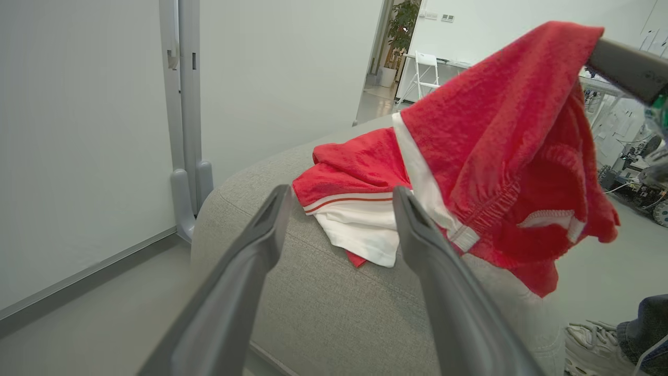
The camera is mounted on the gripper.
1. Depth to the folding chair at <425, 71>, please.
Estimated at 358.8 centimeters.
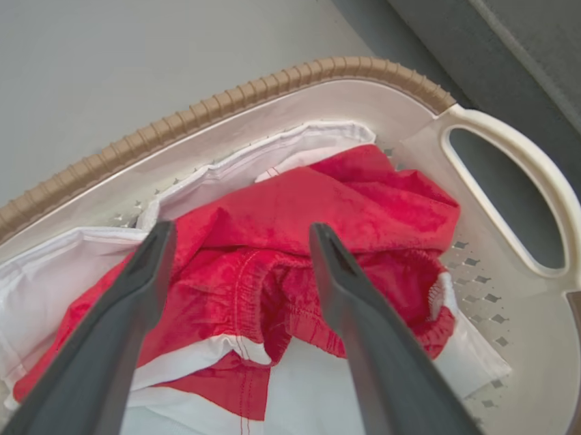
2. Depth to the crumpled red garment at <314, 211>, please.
Estimated at 19.9 centimeters.
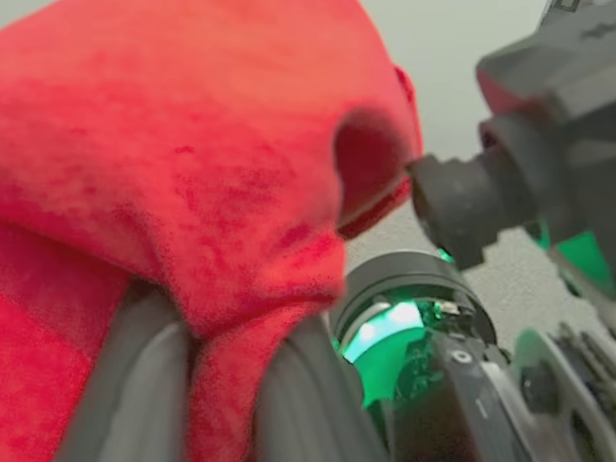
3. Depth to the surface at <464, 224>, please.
Estimated at 10.0 centimeters.
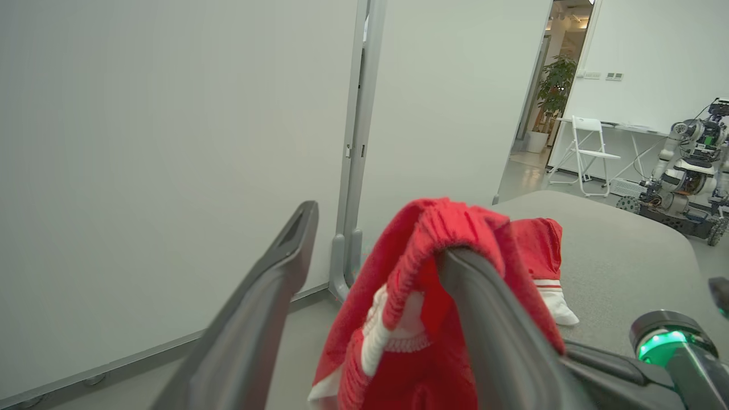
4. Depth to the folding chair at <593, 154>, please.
Estimated at 304.3 centimeters.
